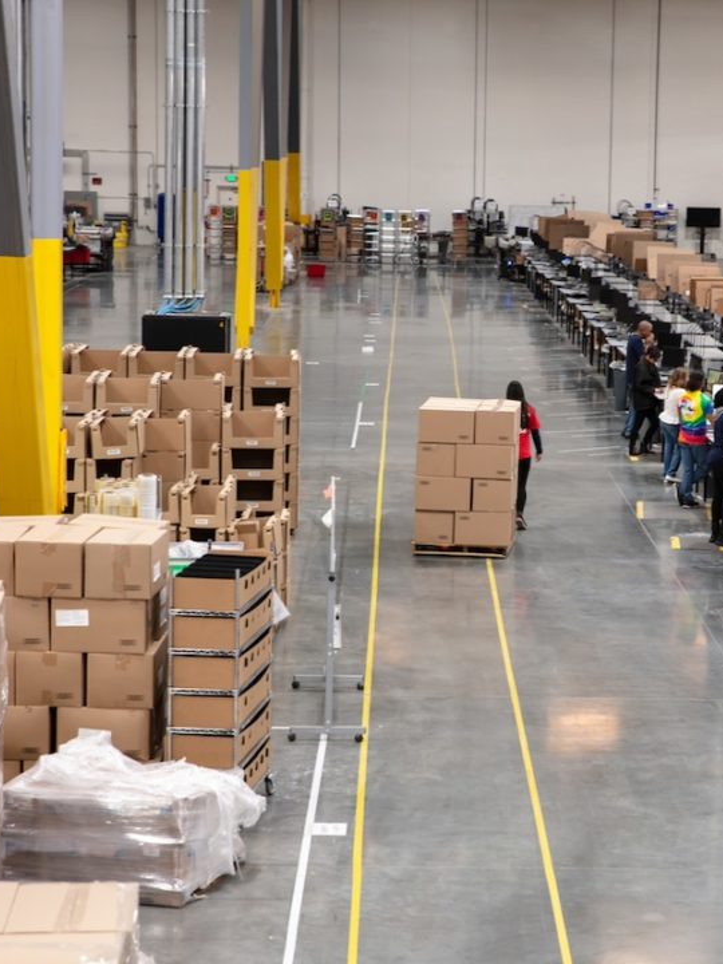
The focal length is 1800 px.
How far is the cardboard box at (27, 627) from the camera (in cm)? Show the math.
Edges: (27, 597), (27, 650)
True span ≈ 28.0 cm
Span in pixels = 650 − 597 = 53 px
Distance from the camera = focal length × true span / span in pixels = 1800 × 28.0 / 53 = 950.9 cm
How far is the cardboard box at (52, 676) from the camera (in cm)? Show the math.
Edges: (11, 679), (85, 679)
True span ≈ 39.1 cm
Span in pixels = 85 − 11 = 74 px
Distance from the camera = focal length × true span / span in pixels = 1800 × 39.1 / 74 = 951.1 cm
